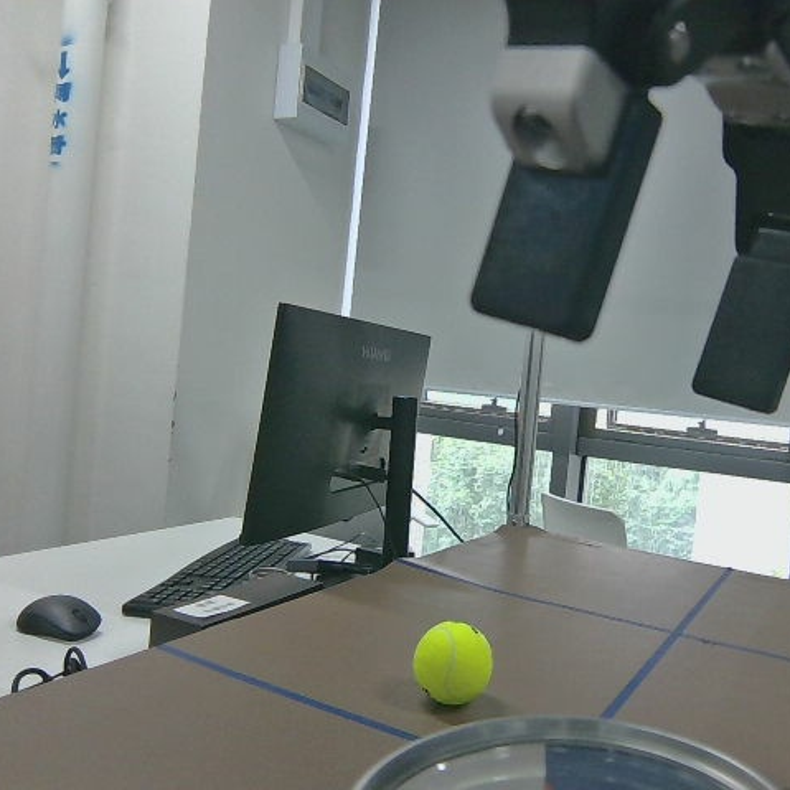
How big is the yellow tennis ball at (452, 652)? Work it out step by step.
Actual size ≈ 6.6 cm
Opposite edges: (452, 622), (452, 705)
Size in the image = 705 - 622 = 83 px
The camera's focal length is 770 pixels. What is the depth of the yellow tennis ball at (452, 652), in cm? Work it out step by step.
Depth = focal length · actual size / size in the image = 770 · 6.6 / 83 = 61.2 cm
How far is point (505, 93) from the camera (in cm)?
13.0
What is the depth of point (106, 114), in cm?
232.7
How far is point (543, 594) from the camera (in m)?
1.00
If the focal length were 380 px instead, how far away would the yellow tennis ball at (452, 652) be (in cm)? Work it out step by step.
Depth = focal length · actual size / size in the image = 380 · 6.6 / 83 = 30.2 cm
